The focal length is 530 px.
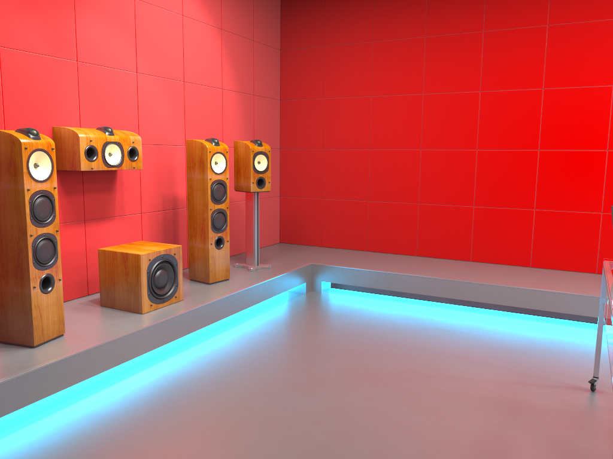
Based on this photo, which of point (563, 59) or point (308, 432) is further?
point (563, 59)

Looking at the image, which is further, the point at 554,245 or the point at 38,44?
the point at 554,245

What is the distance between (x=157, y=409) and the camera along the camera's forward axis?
248cm

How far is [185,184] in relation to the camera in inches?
169

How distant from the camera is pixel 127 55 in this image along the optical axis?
3.65 m

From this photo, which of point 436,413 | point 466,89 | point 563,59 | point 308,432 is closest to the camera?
point 308,432

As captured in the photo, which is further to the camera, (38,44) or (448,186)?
(448,186)

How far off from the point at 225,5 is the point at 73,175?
216cm

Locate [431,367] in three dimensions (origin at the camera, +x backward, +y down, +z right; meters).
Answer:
(-3.02, 0.78, 0.71)

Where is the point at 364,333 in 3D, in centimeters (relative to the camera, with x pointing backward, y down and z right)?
(-358, 70, 39)

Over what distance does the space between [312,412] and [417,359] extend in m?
0.92

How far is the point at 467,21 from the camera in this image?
4.56 meters

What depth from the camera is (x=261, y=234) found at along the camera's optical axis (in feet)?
17.6

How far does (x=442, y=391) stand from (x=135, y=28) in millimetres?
3086

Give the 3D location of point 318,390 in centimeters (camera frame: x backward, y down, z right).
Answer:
(-270, 82, 6)

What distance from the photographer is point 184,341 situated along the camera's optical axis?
11.1 feet

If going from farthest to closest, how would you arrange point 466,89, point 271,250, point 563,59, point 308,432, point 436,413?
1. point 271,250
2. point 466,89
3. point 563,59
4. point 436,413
5. point 308,432

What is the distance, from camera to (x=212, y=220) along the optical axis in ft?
12.4

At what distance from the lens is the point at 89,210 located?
3467 mm

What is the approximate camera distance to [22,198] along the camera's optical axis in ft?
8.06

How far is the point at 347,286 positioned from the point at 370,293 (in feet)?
0.74

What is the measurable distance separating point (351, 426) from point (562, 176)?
307 centimetres

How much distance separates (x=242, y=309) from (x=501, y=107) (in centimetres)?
277
